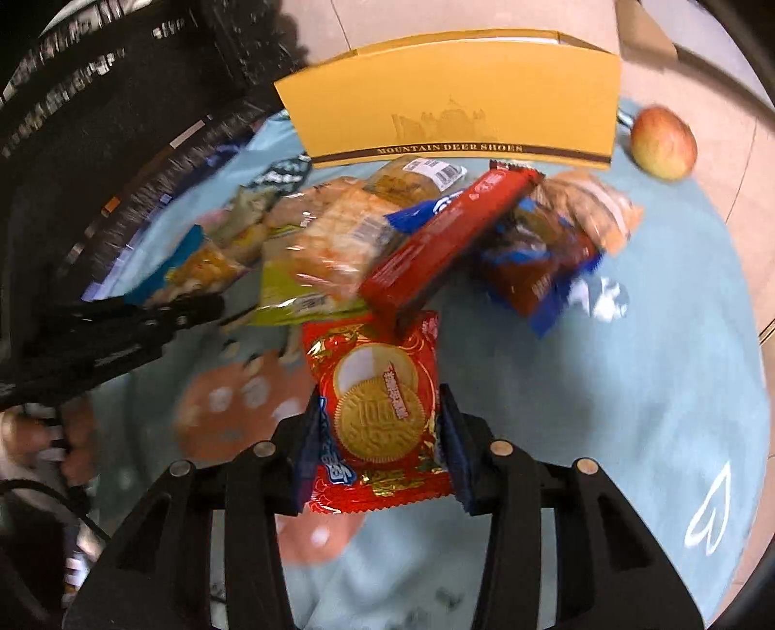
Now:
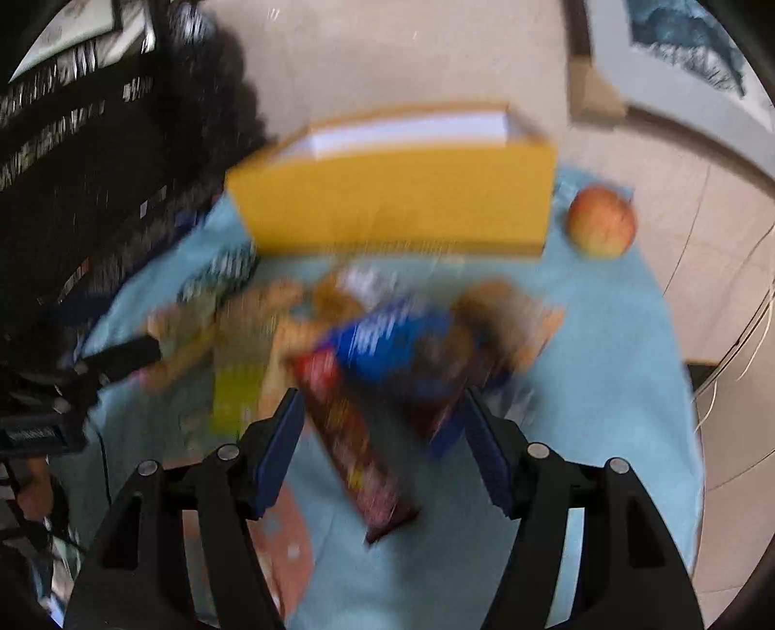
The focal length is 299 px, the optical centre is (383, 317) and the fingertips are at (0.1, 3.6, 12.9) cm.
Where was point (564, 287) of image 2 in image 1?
[636, 192]
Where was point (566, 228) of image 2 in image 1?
[629, 147]
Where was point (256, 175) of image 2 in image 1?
[308, 78]
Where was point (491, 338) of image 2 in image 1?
[578, 218]
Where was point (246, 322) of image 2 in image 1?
[301, 214]
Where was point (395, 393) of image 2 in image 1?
[485, 259]
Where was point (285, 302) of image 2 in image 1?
[347, 187]
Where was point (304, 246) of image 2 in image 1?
[359, 155]
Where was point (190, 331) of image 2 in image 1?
[237, 229]
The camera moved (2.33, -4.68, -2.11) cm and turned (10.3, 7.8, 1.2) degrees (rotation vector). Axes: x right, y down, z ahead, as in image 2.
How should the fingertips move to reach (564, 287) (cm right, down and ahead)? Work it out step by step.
In image 1: (636, 192)
Lens distortion: too large to triangulate
Estimated depth ≈ 23.8 cm
Right of the camera ≈ 16.6 cm
Down from the camera ≈ -2.7 cm
From the fingertips = (right, down, depth) - fingertips = (16.6, -2.7, 23.8) - (0.1, 3.6, 12.9) = (16.5, -6.3, 10.9) cm
Between the fingers? no
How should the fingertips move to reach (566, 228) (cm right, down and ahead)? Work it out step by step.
In image 1: (629, 147)
Lens distortion: too large to triangulate
Estimated depth ≈ 26.3 cm
Right of the camera ≈ 19.4 cm
Down from the camera ≈ -9.4 cm
From the fingertips = (right, down, depth) - fingertips = (19.4, -9.4, 26.3) - (0.1, 3.6, 12.9) = (19.3, -13.0, 13.4) cm
Between the fingers? no
